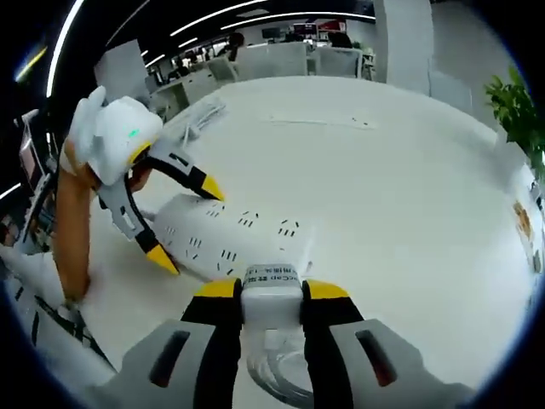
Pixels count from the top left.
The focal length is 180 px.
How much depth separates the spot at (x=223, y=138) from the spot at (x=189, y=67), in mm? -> I'd say 2660 mm.
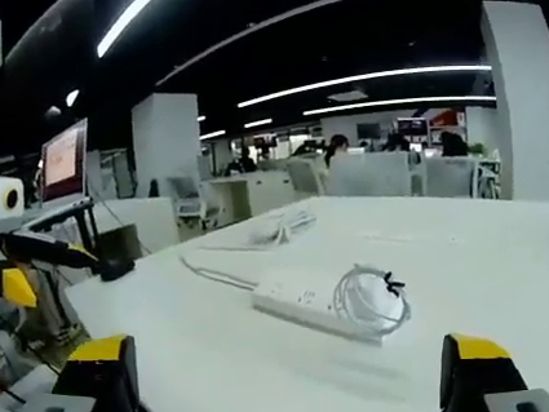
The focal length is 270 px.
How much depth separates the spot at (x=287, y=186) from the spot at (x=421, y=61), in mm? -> I'd say 626 mm.
